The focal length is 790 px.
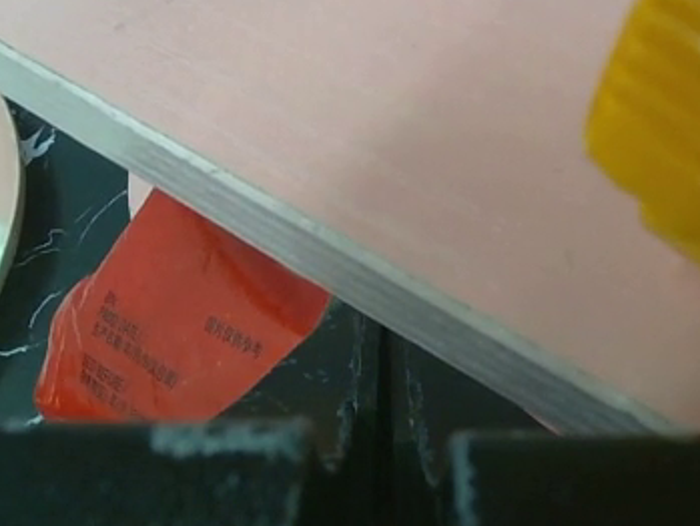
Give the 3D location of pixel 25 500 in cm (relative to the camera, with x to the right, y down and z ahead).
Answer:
(-1.4, 1.0, 3.4)

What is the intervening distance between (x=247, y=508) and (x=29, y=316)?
276 mm

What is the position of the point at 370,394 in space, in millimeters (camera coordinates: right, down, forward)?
(2, 15, 91)

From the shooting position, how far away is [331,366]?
0.323 feet

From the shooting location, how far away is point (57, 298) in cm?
28.9

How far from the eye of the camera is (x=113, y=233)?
0.30 m

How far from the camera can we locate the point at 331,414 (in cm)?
8.3

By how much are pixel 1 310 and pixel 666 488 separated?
293mm

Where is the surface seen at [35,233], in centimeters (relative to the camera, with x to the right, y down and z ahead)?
(-11.8, -1.1, 30.2)

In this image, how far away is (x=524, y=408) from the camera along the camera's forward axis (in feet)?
0.28

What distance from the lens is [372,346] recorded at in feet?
0.35

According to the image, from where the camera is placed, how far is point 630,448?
0.112ft

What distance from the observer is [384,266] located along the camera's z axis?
0.08m

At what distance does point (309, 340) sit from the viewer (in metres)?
0.11
